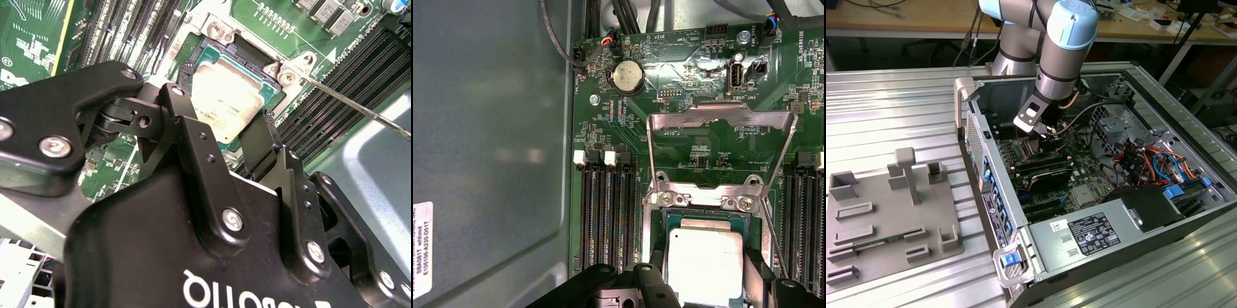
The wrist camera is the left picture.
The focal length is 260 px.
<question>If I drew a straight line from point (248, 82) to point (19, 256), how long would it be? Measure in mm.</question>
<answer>roughly 241 millimetres</answer>
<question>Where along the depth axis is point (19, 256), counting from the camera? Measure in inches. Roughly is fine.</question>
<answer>roughly 9 inches</answer>
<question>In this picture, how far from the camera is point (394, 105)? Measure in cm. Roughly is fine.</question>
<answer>roughly 15 centimetres</answer>
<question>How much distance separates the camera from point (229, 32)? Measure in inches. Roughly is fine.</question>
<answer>roughly 5 inches</answer>
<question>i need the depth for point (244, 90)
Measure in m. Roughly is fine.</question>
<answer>roughly 0.14 metres</answer>
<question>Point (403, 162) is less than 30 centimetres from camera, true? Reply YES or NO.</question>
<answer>YES</answer>
